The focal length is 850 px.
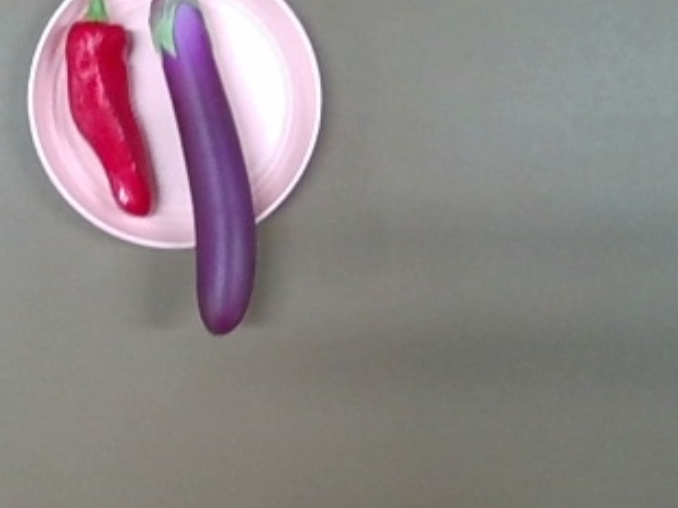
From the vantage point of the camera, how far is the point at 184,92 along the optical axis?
1.751 feet

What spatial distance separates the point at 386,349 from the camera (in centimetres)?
63.6

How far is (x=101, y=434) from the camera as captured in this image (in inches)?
23.79

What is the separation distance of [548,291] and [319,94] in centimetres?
22.6

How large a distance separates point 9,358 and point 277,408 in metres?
0.200

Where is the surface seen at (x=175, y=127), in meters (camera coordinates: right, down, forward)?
(-0.114, -0.088, 0.580)

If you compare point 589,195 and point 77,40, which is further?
point 589,195

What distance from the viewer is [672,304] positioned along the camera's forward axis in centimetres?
67.1

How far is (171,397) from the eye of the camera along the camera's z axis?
61.1 centimetres

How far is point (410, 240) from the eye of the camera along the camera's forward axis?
62.9 centimetres

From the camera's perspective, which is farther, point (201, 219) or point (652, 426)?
point (652, 426)

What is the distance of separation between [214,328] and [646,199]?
335 mm

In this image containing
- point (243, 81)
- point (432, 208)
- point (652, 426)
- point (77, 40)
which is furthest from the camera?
point (652, 426)

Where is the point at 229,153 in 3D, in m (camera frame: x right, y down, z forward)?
(-0.071, -0.064, 0.539)

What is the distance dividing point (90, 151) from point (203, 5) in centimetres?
12.7

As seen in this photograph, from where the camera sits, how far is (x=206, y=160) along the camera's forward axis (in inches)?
21.04

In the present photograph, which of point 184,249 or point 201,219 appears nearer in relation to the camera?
point 201,219

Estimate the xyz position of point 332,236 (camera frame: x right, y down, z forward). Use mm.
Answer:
(-7, -13, 618)

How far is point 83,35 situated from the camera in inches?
20.91

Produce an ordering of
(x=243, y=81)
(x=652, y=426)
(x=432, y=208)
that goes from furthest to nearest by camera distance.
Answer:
(x=652, y=426)
(x=432, y=208)
(x=243, y=81)

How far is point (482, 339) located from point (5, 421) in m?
0.358

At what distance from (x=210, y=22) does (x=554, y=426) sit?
15.45 inches

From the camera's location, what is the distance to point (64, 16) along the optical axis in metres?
0.543
